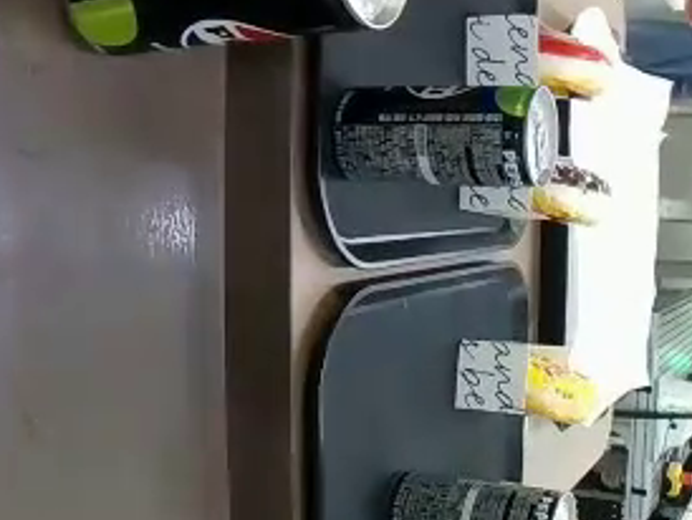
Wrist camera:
Can you tell if point (200, 377) is more than 1 metre away from the camera? Answer: No
What's the distance to point (188, 59) from the camera position? Tell me briefly. Answer: About 0.388 metres from the camera.
Tell me the distance from the camera to point (544, 339). Tell me briefly. Answer: It's 0.830 metres away.
Hey, which is nearer the camera, point (627, 243) or point (433, 354)? Tell me briefly. Answer: Looks like point (433, 354).
Please report the distance between the lens and point (395, 218). Tell me briefly. Answer: Approximately 0.568 metres.
what's the real distance point (433, 354) to point (627, 243)
Tell me briefly. Answer: Looks like 0.397 metres.
the depth at point (660, 432)? Tell me briefly. Answer: Somewhere near 2.356 metres.
Please determine how far apart point (395, 218) and point (200, 377) are. Tell me briefly. Answer: About 0.205 metres, straight-line.
